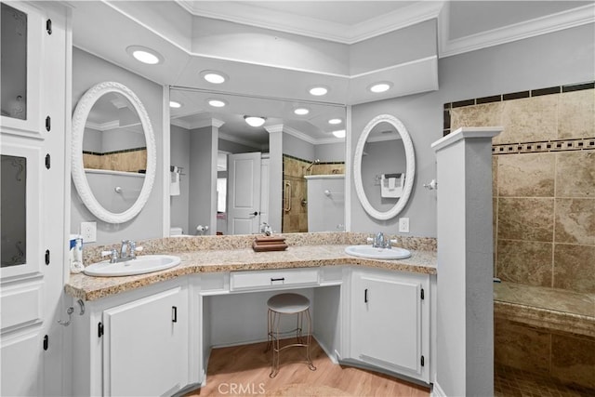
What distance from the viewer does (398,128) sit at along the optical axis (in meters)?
2.42

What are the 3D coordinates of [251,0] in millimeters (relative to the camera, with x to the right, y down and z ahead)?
(-286, -1229, 1732)

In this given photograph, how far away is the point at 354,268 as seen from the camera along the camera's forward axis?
202cm

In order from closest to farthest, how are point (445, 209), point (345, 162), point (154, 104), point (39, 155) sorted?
point (39, 155) → point (445, 209) → point (154, 104) → point (345, 162)

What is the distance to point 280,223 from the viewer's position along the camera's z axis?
247 centimetres

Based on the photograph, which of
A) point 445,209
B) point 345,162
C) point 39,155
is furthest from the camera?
point 345,162

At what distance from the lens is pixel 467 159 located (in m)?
1.40

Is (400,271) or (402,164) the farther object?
(402,164)

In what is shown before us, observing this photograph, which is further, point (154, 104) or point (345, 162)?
point (345, 162)

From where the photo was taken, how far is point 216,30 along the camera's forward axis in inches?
70.1

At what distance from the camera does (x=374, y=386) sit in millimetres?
1890

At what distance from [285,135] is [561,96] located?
2002mm

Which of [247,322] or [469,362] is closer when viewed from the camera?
[469,362]

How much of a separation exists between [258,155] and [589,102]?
234cm

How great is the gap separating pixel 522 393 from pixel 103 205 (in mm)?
2978

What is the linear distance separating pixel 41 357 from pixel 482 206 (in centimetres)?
226

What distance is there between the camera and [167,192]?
2182 mm

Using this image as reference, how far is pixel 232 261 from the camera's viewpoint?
6.08 ft

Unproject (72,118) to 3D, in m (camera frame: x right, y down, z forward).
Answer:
(-1.37, -0.49, 1.70)

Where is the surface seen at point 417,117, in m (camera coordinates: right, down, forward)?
(1.02, -0.69, 2.37)

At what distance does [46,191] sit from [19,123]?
1.07 feet

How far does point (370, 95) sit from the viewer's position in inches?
93.7

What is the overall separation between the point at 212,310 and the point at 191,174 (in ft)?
3.79
